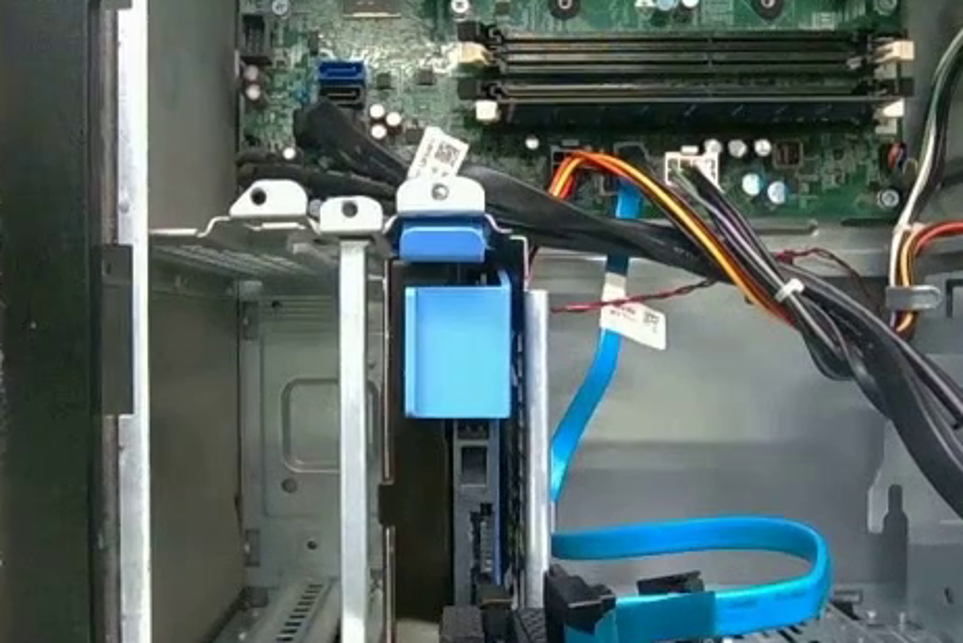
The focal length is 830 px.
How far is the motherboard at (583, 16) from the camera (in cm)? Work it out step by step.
Actual size ≈ 24.2 cm
Edges: (244, 10), (902, 23)
Apparent size = √((902 − 244)² + (23 − 10)²) = 658 px
Depth = focal length × actual size / apparent size = 830 × 24.2 / 658 = 30.5 cm
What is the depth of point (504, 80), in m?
0.29
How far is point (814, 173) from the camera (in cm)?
30.2
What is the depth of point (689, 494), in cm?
32.0
